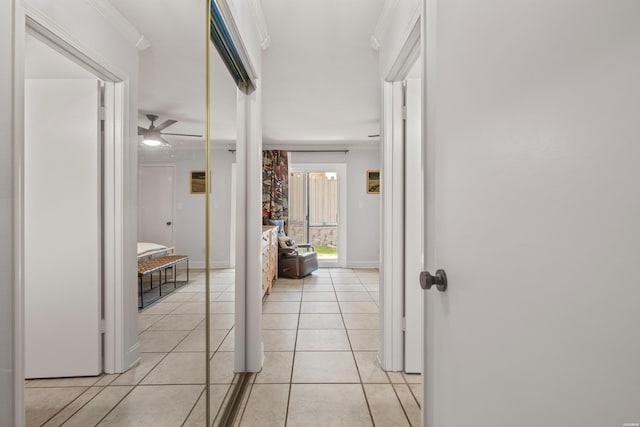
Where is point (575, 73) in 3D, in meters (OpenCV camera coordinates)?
(0.42, -0.23, 0.50)

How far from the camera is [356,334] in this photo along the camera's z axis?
2846mm

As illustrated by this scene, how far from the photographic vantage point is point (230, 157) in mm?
1949

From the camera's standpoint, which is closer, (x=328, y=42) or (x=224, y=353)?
(x=224, y=353)

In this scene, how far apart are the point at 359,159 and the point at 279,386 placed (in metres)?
4.92

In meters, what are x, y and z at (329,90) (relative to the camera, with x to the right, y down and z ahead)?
(0.11, -1.41, 3.49)

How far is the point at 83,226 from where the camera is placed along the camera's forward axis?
0.60m

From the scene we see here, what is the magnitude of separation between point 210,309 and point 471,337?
3.76ft

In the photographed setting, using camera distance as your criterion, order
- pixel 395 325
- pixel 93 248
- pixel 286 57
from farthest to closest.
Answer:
pixel 286 57 → pixel 395 325 → pixel 93 248

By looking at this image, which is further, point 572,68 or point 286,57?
point 286,57

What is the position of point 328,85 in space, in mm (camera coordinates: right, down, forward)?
(93, -1405, 3350)

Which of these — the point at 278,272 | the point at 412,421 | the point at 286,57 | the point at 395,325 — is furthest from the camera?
the point at 278,272

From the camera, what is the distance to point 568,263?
1.69ft

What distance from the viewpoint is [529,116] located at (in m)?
0.60

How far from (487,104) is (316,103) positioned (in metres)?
3.40

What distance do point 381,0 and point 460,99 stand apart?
1.50m

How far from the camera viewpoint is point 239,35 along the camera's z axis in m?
1.64

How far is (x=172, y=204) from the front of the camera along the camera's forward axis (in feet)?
3.49

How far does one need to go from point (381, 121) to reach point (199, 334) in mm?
1763

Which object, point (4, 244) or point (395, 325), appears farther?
point (395, 325)

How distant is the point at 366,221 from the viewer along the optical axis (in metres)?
6.25

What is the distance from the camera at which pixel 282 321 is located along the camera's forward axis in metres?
3.20

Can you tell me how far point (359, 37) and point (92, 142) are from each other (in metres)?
2.30
